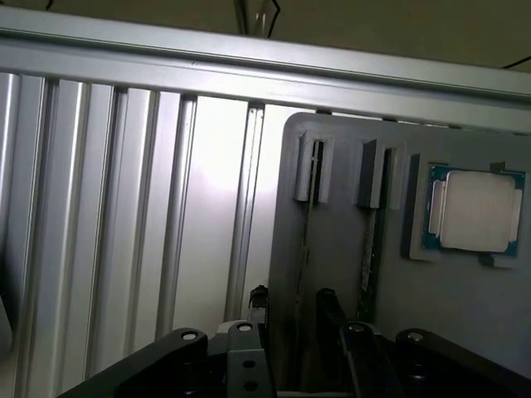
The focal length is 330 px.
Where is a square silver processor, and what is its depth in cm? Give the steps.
Pixel: (474, 215)
Endpoints: (431, 206), (519, 216)
Size in the image = sqrt((519 - 431)**2 + (216 - 206)**2) = 89 px
Real size ~ 4.8 cm
Depth = focal length * real size / size in the image = 330 * 4.8 / 89 = 17.8 cm
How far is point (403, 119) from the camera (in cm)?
19.3
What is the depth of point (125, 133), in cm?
19.1
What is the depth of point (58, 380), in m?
0.194
